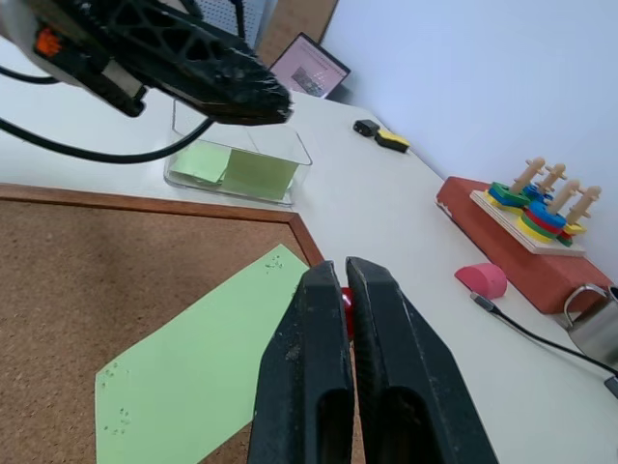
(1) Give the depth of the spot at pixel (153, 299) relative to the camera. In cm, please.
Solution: Close to 24.7 cm.
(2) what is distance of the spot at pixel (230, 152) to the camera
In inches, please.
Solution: Estimated at 14.8 in.
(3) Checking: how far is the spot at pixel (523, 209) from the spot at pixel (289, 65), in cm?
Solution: Around 87.9 cm.
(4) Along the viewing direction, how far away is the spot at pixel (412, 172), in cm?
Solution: That's 70.5 cm.
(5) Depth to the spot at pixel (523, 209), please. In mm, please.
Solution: Roughly 528 mm.
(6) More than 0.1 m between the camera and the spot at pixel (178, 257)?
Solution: Yes
